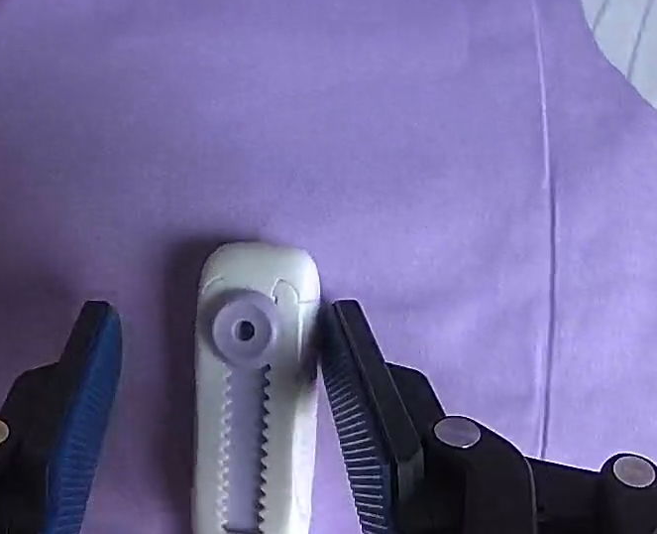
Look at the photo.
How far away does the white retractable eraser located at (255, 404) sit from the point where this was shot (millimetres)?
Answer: 122
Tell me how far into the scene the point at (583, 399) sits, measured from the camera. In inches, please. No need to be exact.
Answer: 5
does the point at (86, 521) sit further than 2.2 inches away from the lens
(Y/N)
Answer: Y
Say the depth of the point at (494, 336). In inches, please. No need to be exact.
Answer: 5
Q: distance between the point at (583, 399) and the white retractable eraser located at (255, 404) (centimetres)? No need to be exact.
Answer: 7
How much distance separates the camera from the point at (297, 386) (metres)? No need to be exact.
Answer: 0.12
